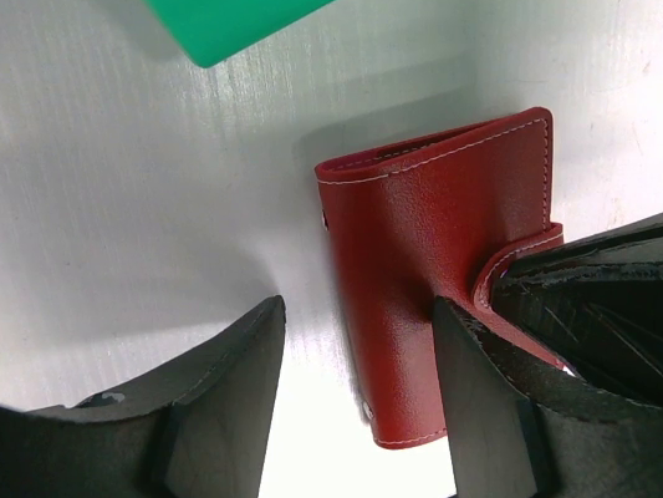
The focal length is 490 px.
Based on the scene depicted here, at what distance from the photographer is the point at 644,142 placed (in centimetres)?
17.6

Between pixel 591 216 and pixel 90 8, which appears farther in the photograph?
pixel 591 216

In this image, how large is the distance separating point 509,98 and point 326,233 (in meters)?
0.072

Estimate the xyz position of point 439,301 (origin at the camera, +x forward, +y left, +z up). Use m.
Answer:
(0.137, -0.031, -0.015)

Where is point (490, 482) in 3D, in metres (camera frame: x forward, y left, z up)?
(0.080, -0.027, -0.039)

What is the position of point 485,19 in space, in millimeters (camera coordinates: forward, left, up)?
(139, -45, 67)

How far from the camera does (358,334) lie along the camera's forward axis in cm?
15.5

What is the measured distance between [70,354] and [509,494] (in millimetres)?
119

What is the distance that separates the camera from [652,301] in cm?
9.5

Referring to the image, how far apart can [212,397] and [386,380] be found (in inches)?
3.54

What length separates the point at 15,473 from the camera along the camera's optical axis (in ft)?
0.139

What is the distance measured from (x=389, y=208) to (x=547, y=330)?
0.056m

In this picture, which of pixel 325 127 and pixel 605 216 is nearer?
pixel 325 127

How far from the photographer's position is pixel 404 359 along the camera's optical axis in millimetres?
157

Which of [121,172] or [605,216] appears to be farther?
[605,216]

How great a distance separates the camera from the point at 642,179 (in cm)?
18.3

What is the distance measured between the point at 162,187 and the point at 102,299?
0.035 metres

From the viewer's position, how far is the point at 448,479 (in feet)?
0.680

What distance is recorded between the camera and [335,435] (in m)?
0.179

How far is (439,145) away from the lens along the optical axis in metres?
0.133

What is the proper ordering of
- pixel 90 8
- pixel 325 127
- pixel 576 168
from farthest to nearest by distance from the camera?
pixel 576 168 > pixel 325 127 > pixel 90 8

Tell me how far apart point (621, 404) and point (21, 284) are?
13.5cm

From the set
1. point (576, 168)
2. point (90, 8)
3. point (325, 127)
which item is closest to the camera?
point (90, 8)
